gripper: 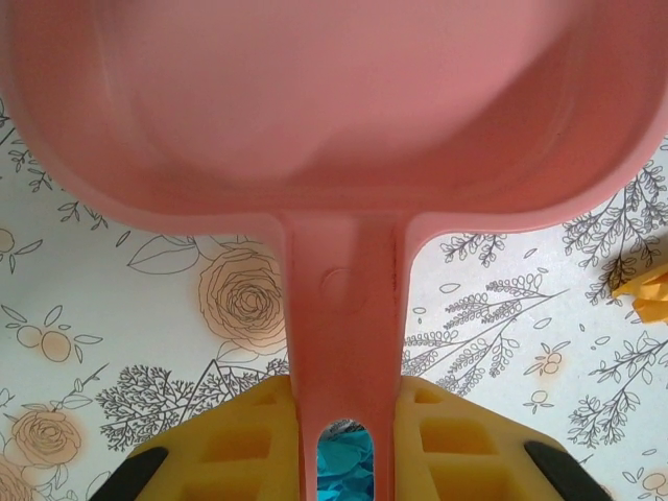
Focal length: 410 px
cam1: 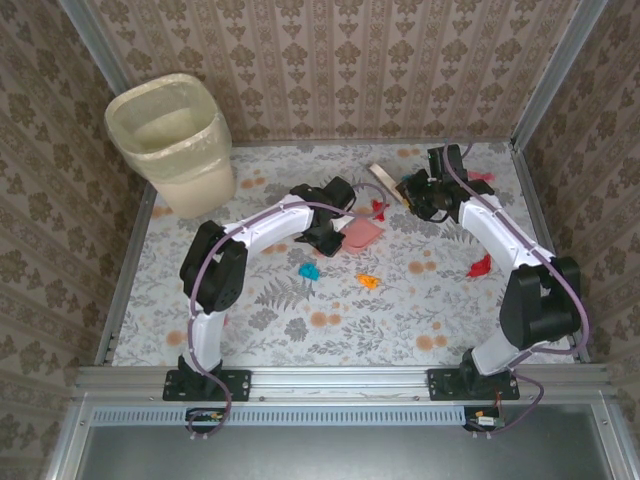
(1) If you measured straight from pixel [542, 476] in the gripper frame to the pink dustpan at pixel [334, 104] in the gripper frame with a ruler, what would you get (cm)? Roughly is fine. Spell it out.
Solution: nine centimetres
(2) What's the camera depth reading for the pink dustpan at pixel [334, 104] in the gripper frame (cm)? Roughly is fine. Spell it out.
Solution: eleven centimetres
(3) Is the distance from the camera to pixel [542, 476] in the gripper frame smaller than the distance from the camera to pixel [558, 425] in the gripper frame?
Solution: yes
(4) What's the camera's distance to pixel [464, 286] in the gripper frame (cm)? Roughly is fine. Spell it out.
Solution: fourteen centimetres
